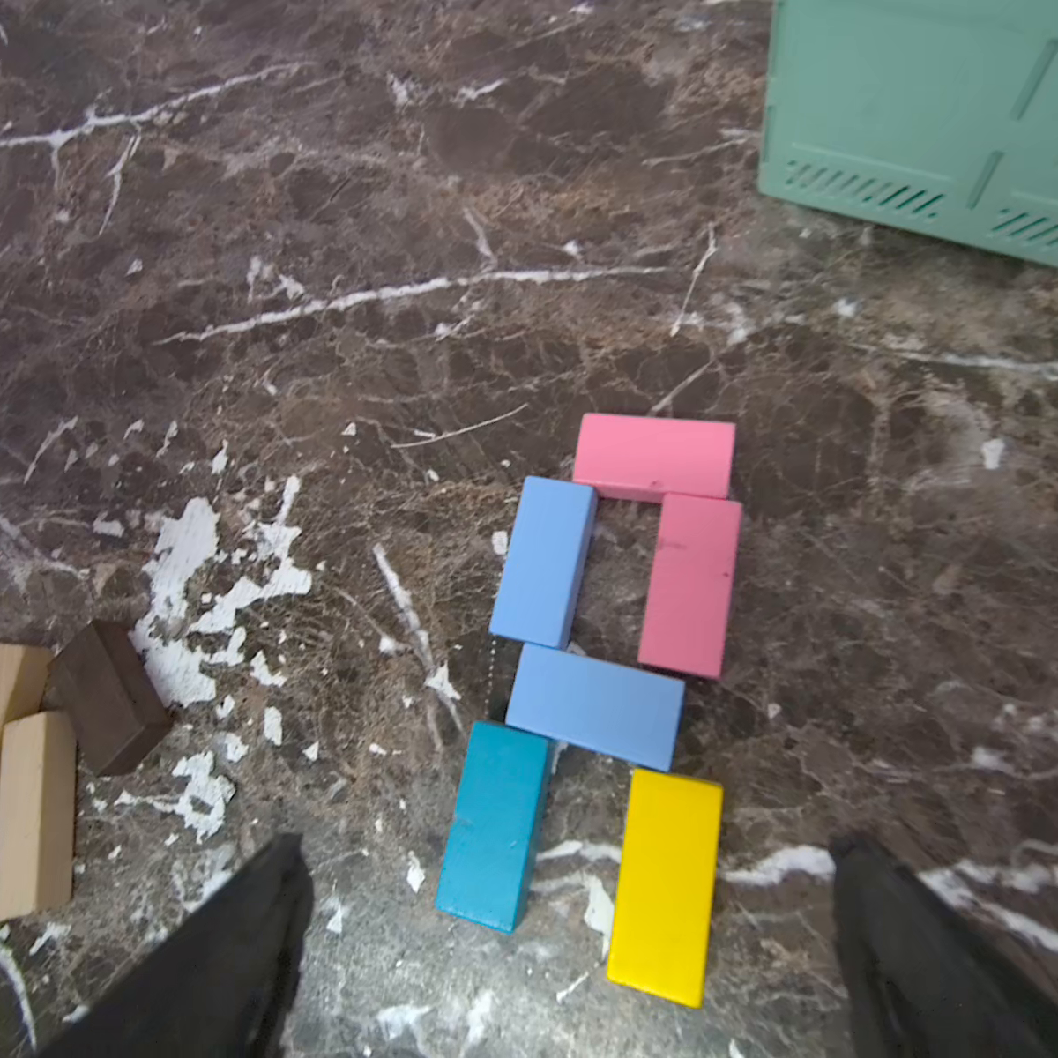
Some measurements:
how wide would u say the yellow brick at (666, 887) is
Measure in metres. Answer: Just about 0.03 m.
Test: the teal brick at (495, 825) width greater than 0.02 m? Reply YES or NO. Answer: YES
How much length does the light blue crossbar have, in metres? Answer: About 0.06 m.
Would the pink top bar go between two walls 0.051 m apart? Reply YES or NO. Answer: YES
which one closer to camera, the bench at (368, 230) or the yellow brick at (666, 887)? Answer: The yellow brick, I think.
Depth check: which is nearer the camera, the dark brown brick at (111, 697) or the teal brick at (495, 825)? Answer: Going with the teal brick.
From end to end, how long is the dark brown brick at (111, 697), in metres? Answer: Around 0.06 m long.
